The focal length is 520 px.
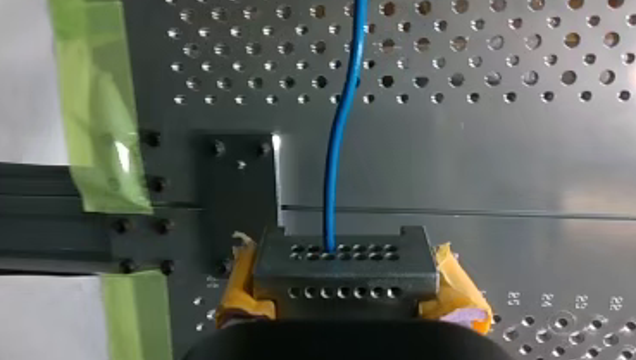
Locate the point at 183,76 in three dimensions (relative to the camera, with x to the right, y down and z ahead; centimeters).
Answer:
(-8.4, -6.4, 32.9)

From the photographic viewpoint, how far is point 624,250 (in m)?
0.30

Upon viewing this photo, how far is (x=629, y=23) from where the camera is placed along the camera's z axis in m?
0.28

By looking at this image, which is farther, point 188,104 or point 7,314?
point 7,314

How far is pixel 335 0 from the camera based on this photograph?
0.984ft

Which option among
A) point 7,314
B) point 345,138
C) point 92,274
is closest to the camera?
point 345,138

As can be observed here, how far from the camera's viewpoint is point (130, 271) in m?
0.37

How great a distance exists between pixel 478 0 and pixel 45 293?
359mm

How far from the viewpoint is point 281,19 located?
30.9 centimetres

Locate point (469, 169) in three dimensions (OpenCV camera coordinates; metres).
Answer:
(0.091, -0.006, 0.308)

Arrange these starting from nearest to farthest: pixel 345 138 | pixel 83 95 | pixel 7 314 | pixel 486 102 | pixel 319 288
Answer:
pixel 319 288 → pixel 486 102 → pixel 345 138 → pixel 83 95 → pixel 7 314

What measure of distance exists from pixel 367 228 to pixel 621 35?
0.583 ft

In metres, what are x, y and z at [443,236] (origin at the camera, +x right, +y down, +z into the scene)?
(0.078, 0.035, 0.320)

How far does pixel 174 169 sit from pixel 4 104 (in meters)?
0.12

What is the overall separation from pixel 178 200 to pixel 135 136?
0.05 m

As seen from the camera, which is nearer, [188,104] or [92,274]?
[188,104]

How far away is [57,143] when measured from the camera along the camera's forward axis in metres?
0.35

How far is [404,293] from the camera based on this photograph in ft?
0.37

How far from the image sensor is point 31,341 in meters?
0.41

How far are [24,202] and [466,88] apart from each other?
12.42 inches

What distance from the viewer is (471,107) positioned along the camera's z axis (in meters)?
0.30

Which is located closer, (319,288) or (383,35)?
(319,288)
